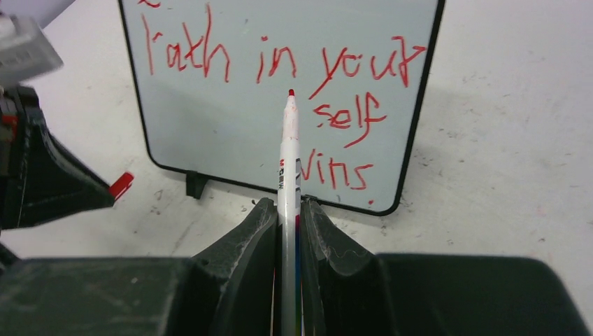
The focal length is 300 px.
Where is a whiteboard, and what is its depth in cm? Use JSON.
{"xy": [230, 119], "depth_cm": 31.7}
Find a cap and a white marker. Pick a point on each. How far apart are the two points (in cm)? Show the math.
Cap: at (120, 185), depth ≈ 30.4 cm
White marker: at (287, 150), depth ≈ 14.1 cm
Difference across the image ≈ 17.4 cm
Depth difference = 30.4 - 14.1 = 16.3 cm
Straight-line distance = √(difference across the image² + depth difference²) = √(17.4² + 16.3²) = 23.8 cm
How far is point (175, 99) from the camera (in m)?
0.328
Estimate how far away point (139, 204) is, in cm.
38.5
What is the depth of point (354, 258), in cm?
7.4
